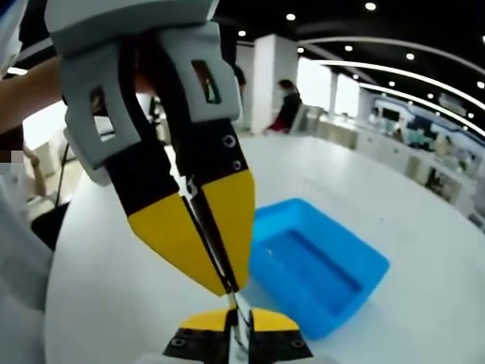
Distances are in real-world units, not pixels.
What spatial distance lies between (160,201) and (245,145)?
73.6 centimetres

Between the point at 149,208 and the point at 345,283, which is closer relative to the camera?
the point at 149,208

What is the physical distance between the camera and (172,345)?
5.6 cm

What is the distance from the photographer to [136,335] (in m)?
0.136

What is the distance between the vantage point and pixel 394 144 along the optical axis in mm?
1710

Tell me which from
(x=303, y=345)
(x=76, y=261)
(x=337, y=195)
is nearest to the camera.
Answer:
(x=303, y=345)

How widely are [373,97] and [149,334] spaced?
532.1 cm

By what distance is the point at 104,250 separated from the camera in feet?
0.802

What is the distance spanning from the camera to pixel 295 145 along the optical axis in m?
0.874

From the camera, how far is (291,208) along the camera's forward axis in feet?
0.951

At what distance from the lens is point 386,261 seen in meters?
0.179

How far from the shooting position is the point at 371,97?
3760mm

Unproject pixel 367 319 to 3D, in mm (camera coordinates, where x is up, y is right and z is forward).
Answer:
(-159, 156, 163)

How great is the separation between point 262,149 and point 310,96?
11.962 feet

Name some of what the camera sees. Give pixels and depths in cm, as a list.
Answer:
- container (316, 266): 24.7 cm
- tweezers (213, 234): 8.4 cm

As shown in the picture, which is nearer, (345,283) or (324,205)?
(345,283)

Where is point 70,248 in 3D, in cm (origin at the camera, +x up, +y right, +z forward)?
(-10.0, -29.4, 22.9)

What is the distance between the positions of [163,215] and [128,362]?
17.7 cm
